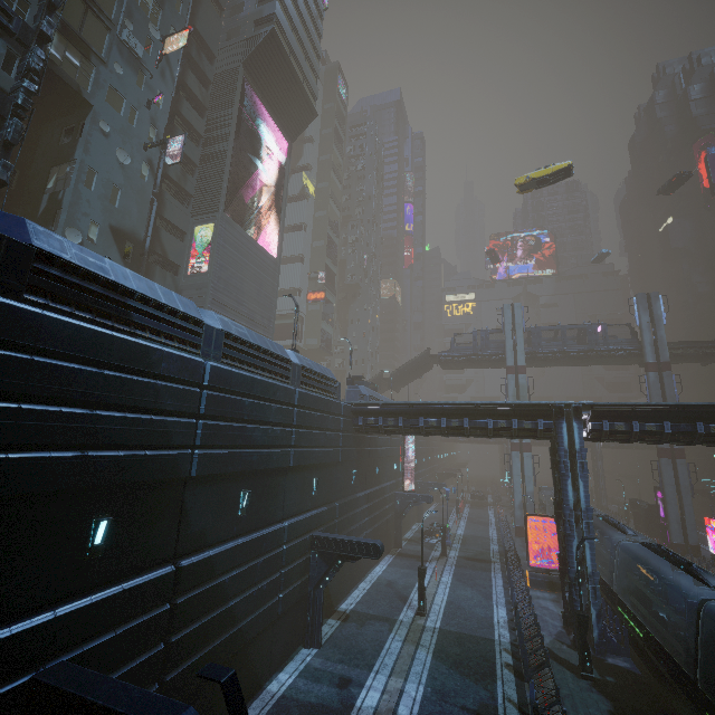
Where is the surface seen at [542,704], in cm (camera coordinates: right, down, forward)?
(681, 1278, 1317)

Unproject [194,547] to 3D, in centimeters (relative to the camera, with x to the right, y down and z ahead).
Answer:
(-504, 591, 1109)

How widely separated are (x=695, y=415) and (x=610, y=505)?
60.8 meters

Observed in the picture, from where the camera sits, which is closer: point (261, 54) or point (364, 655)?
point (364, 655)

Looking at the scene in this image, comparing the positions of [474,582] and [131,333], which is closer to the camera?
[131,333]

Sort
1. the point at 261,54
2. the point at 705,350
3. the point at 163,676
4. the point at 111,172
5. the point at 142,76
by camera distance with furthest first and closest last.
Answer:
the point at 705,350
the point at 261,54
the point at 142,76
the point at 111,172
the point at 163,676

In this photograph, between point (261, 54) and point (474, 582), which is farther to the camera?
point (261, 54)

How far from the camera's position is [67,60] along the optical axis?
19.9 metres

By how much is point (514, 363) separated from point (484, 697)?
35.4m

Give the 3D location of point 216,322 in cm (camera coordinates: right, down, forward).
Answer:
(-520, -130, 1316)

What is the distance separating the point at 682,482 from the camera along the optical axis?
3562cm

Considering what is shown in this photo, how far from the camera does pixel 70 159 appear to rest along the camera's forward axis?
20594 millimetres

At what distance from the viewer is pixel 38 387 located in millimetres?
7168

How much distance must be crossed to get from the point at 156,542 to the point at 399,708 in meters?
11.2

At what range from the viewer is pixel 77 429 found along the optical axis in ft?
25.7

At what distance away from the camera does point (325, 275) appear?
60.7 meters

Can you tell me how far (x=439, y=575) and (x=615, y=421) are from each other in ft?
54.8

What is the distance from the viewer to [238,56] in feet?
107

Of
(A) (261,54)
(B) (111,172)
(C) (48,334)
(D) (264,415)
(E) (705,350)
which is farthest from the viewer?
(E) (705,350)

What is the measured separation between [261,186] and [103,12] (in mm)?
19712

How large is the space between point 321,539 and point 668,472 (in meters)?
38.1

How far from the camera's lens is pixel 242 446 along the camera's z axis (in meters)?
13.2

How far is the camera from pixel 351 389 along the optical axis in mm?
29703
